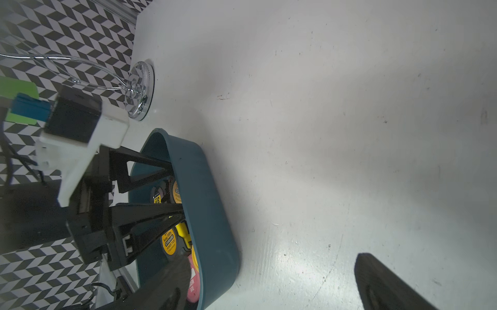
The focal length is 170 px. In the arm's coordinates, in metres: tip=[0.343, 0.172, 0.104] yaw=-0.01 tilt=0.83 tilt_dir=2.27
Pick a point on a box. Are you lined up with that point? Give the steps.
Box: at (212, 214)
Going straight down, the gripper lands at: (315, 226)
Offset right in the image ≈ -0.125 m
Offset up in the image ≈ 0.002 m
Image right, in the arm's axes = (cos(yaw), sin(yaw)) = (cos(-0.01), sin(-0.01)) = (1.000, -0.010)
Image up, in the arm's axes = (-sin(yaw), cos(yaw)) = (0.010, 1.000)
Move = offset right × image right + offset up × image up = -0.125 × (1.000, -0.010) + 0.002 × (0.010, 1.000) = (-0.125, 0.003) m
Target = tip + move = (0.343, 0.172) + (-0.125, 0.003) = (0.218, 0.175) m
Distance to move = √((-0.125)² + 0.003²) = 0.125 m
Lined up (within 0.02 m)? 0.125 ≥ 0.02, so no
